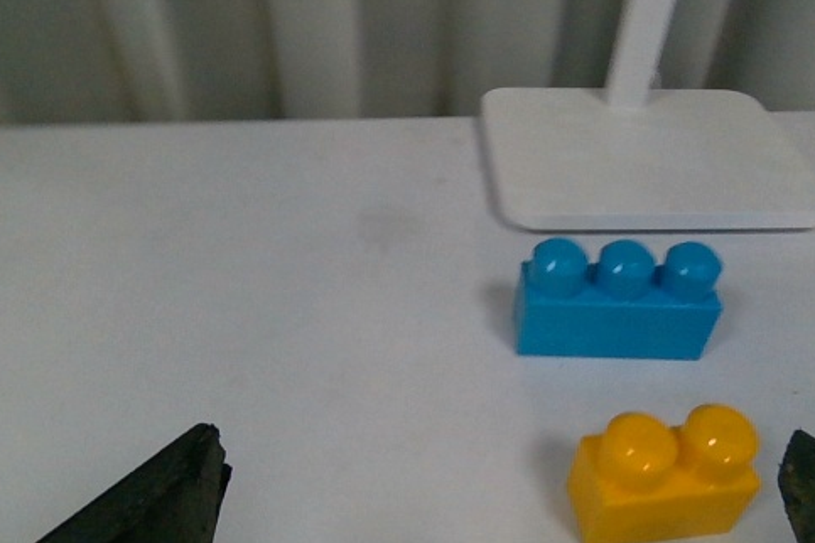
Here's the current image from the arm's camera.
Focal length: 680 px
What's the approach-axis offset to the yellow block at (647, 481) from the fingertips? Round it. 11 cm
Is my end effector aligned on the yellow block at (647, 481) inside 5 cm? nope
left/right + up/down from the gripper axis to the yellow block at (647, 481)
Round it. right 7 cm, then down 11 cm
